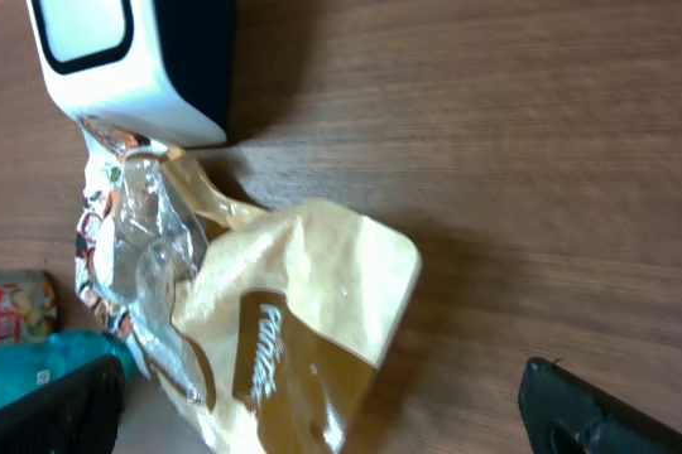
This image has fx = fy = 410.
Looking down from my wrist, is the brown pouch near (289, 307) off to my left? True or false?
True
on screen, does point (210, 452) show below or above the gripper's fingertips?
Point (210, 452) appears below the gripper's fingertips in the photo.
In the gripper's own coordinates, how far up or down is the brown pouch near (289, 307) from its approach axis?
Go 2.1 centimetres down.
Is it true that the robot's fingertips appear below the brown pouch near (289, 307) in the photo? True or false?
True.
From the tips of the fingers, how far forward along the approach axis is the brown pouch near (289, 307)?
5.7 centimetres from the fingertips.
